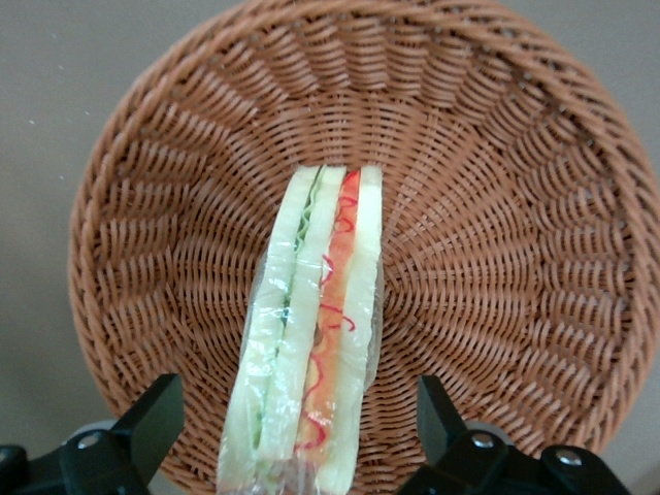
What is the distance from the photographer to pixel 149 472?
12.1 centimetres

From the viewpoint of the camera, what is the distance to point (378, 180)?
20.2 cm

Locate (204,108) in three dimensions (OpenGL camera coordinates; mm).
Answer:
(-65, 74, -203)

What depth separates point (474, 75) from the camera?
18.9 cm

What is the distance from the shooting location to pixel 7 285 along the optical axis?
0.27 metres

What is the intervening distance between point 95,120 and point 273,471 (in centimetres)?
22.9

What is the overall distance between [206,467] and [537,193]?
0.24 m

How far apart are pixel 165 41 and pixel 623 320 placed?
0.948 ft

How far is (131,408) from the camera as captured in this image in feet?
0.40

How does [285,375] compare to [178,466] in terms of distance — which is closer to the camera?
[285,375]

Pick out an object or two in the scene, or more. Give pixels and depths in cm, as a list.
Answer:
- sandwich (309, 339): 15.7 cm

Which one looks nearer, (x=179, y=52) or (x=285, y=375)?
(x=285, y=375)

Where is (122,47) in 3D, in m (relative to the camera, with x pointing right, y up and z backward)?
(-0.125, 0.122, -0.236)

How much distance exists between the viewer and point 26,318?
0.895 ft

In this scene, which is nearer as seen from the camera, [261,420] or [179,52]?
[261,420]

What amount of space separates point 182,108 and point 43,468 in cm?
15.8

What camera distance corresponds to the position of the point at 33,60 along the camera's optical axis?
9.47 inches

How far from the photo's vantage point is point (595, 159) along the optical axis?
0.18 metres
